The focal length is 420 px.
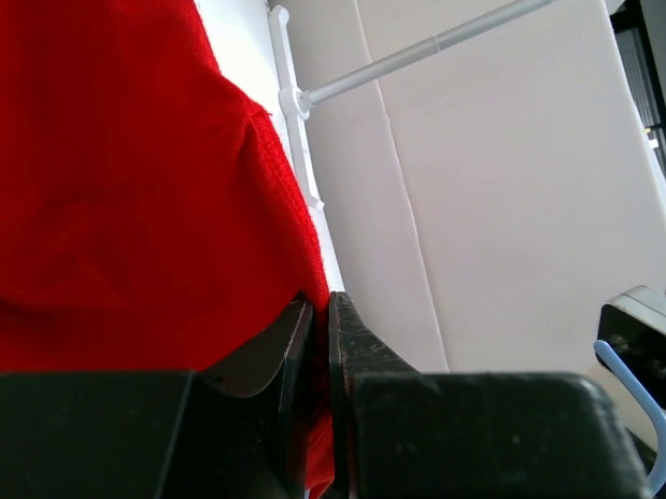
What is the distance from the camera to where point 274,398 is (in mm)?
61

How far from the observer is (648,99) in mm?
3253

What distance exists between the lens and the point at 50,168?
0.502ft

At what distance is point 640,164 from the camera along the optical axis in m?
0.657

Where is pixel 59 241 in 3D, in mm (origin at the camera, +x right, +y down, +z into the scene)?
(-99, -3, 153)

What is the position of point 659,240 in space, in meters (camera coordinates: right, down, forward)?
(0.519, -0.015, 0.657)

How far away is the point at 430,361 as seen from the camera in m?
0.783

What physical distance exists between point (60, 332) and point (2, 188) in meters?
0.056

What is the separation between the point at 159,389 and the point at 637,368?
228 mm

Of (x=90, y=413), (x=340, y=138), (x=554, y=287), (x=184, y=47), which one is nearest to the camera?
(x=90, y=413)

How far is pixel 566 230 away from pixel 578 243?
0.093 feet

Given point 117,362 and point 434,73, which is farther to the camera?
point 434,73

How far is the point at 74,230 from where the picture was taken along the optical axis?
154mm

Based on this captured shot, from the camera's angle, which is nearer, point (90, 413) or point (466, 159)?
point (90, 413)

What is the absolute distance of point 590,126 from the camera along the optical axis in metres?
0.674

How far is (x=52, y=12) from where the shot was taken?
144mm

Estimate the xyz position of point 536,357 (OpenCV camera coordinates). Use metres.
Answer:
(0.356, 0.189, 0.727)

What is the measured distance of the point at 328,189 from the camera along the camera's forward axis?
0.806 meters

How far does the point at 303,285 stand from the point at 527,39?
743mm

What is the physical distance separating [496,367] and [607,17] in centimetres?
60.1

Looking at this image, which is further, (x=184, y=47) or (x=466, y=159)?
(x=466, y=159)

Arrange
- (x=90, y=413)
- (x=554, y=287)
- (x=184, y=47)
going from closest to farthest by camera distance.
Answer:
(x=90, y=413) < (x=184, y=47) < (x=554, y=287)

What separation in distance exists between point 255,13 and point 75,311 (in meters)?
0.648
